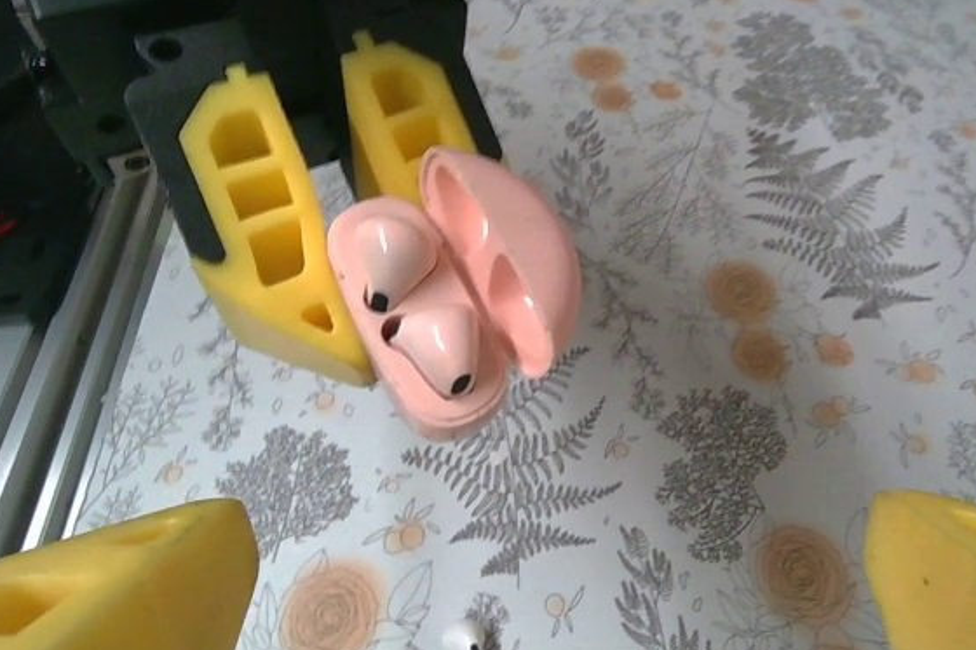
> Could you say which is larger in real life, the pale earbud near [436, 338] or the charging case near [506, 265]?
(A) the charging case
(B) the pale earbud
(A) the charging case
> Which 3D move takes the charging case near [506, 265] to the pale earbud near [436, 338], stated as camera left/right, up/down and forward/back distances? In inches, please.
left 0.5 inches, then down 0.5 inches, then back 0.2 inches
